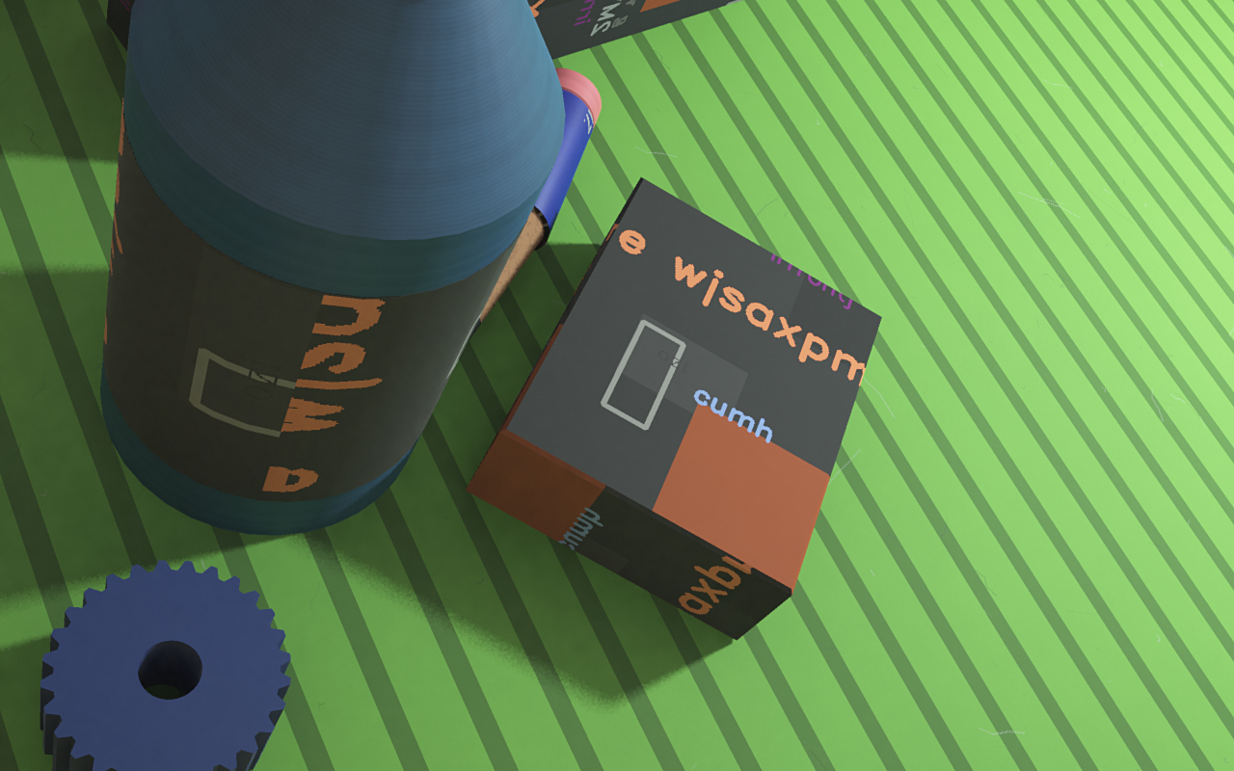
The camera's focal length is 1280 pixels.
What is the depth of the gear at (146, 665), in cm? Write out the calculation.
Actual span ≈ 3.7 cm
Edge pixels: (42, 665), (287, 665)
Apparent span = 287 - 42 = 245 px
Depth = focal length · actual span / apparent span = 1280 · 3.7 / 245 = 19.3 cm
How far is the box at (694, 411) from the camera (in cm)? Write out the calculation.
Actual span ≈ 6.6 cm
Edge pixels: (553, 333), (827, 485)
Apparent span = √((827 - 553)² + (485 - 333)²) = 313 px
Depth = focal length · actual span / apparent span = 1280 · 6.6 / 313 = 27.0 cm
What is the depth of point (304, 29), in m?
0.161
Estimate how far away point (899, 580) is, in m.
0.298
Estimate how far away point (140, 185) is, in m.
0.183
